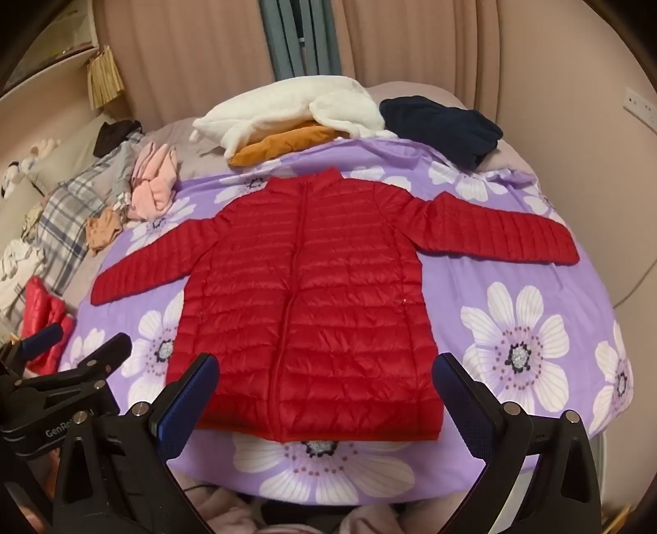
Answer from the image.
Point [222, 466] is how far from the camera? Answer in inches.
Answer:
The camera is 9.9 inches from point [222, 466].
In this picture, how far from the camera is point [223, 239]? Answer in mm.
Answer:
487 millimetres, roughly.
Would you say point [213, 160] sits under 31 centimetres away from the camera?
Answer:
no
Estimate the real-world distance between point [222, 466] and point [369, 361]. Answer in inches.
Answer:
Just about 9.6 inches.
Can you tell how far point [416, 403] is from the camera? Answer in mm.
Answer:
It's about 260 millimetres away.
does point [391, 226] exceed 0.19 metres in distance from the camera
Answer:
yes
